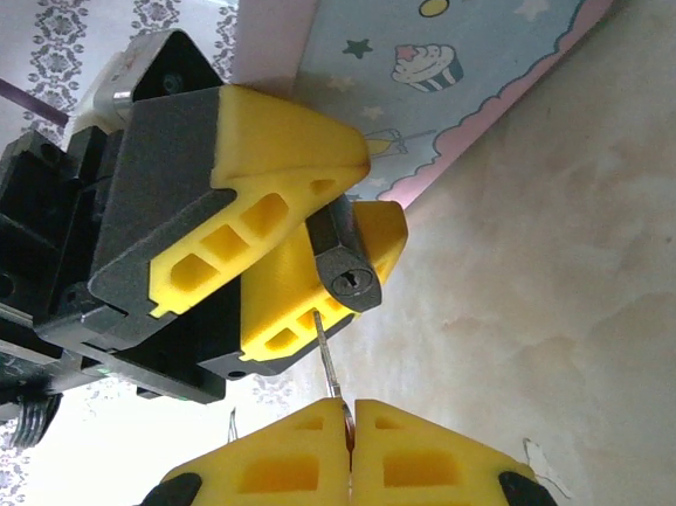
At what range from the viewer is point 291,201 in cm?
10.4

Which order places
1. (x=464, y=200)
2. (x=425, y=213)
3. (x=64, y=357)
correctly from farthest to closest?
(x=425, y=213) → (x=464, y=200) → (x=64, y=357)

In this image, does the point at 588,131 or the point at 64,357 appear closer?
the point at 588,131

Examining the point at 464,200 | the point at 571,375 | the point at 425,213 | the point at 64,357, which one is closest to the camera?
the point at 571,375

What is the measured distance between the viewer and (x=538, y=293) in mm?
115

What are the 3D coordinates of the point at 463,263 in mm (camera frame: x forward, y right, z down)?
(150, 41, 3)

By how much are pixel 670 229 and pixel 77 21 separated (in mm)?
878

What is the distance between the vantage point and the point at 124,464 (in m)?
0.762

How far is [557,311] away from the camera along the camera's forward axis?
0.109 metres

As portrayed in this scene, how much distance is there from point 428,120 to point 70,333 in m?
0.108

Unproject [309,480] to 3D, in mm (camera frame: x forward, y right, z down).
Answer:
(70, -4, 35)

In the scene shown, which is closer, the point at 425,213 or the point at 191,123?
the point at 191,123

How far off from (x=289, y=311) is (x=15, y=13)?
0.843m

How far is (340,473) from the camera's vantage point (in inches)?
2.52

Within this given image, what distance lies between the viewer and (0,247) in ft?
0.359

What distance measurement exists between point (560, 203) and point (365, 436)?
75 mm

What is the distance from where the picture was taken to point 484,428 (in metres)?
0.130

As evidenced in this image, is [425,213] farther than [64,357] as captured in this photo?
Yes

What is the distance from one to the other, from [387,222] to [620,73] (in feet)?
0.227

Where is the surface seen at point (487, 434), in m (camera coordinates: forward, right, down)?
(0.128, 0.042, 0.051)

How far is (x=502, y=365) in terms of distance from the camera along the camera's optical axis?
0.126 m

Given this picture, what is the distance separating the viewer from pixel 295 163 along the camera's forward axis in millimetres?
101
